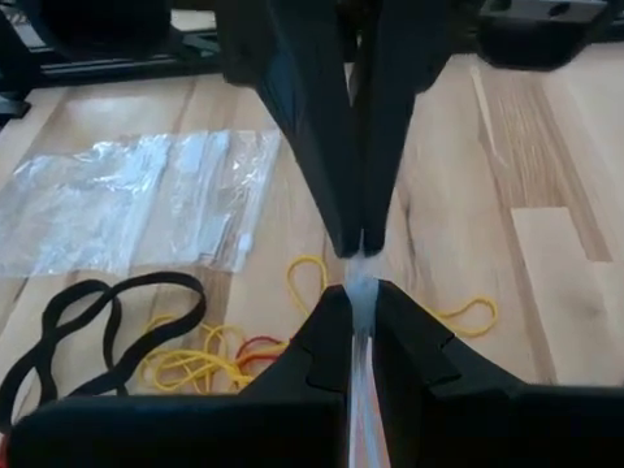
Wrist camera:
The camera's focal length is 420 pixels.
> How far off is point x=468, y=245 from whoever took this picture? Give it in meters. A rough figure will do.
0.32 meters
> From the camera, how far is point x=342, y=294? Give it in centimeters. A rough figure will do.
10 centimeters
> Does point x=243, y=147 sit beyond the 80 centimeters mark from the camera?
no
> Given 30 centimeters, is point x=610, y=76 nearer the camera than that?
no
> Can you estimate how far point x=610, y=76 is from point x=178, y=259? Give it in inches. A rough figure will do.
18 inches
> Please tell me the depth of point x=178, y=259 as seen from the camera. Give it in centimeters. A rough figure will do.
35 centimeters
